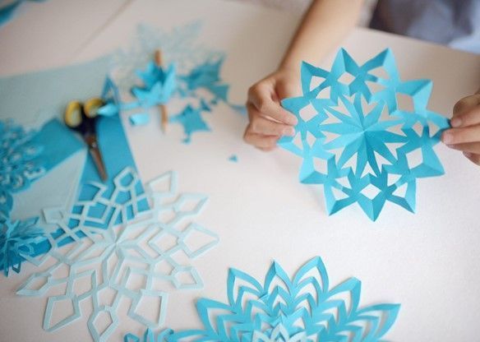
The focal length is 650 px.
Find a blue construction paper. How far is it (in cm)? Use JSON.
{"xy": [364, 133], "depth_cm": 67.0}
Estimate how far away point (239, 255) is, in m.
0.715
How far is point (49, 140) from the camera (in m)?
0.824
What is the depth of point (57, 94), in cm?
85.9
